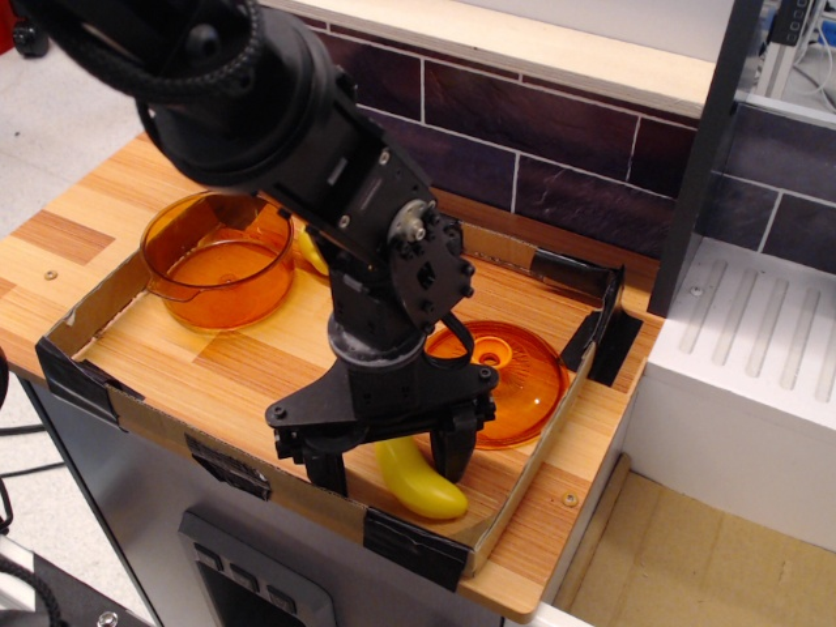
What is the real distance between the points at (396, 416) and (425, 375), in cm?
2.5
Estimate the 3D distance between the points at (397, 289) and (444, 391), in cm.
8.2
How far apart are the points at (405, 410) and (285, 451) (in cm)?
5.9
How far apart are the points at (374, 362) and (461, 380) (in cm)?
6.3
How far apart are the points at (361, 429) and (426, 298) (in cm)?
9.7
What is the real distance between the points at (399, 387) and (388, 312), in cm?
5.3
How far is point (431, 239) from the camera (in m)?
0.266
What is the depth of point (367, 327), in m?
0.297
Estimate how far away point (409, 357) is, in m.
0.304
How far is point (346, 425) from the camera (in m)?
0.341
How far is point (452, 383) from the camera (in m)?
0.352
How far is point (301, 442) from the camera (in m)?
0.353
